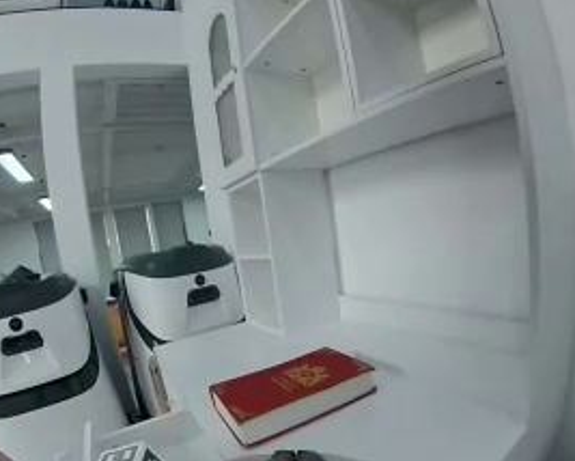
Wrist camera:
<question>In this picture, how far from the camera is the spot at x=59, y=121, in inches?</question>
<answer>around 71.2 in</answer>
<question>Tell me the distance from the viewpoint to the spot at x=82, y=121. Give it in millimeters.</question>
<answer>around 2875 mm</answer>
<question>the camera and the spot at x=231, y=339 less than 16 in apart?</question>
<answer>nope</answer>
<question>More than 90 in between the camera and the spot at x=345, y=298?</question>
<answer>nope</answer>
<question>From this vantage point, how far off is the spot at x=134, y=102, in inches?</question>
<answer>around 113.4 in</answer>
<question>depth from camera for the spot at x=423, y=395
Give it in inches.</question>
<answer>around 19.7 in</answer>
